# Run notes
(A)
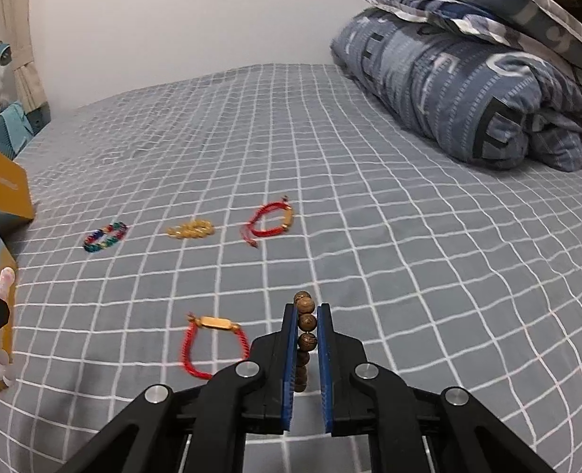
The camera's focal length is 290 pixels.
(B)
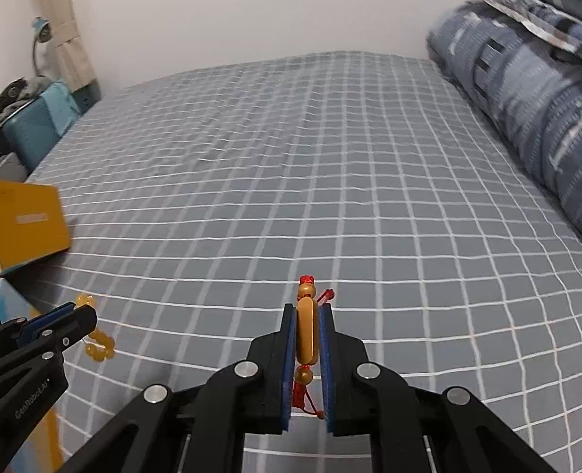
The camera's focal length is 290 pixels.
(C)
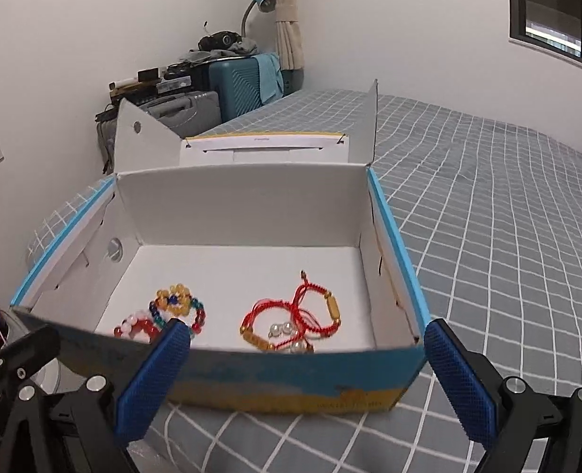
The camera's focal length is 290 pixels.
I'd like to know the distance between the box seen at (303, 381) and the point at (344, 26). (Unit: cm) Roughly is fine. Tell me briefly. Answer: Around 141 centimeters.
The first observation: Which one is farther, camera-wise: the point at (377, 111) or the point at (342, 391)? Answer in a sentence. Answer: I think the point at (377, 111).
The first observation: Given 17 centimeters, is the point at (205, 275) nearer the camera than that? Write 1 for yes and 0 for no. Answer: 0
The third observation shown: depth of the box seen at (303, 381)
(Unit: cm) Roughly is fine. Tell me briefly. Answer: Around 17 centimeters.
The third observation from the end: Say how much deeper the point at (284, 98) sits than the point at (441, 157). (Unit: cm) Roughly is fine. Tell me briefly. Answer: About 33 centimeters.
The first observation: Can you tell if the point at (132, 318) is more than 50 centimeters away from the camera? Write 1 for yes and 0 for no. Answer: 0
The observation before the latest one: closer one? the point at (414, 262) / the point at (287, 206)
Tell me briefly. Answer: The point at (414, 262).
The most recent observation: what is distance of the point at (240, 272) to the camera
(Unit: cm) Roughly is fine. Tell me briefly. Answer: Somewhere near 36 centimeters.
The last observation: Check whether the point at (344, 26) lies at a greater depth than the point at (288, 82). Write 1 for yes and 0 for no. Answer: 0
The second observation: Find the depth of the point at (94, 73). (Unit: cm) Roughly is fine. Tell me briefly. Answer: Looks like 97 centimeters.
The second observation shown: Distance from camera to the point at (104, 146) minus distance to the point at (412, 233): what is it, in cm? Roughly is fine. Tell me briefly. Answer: 38 centimeters behind.
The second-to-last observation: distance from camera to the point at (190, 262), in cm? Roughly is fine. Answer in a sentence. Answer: I'd estimate 37 centimeters.
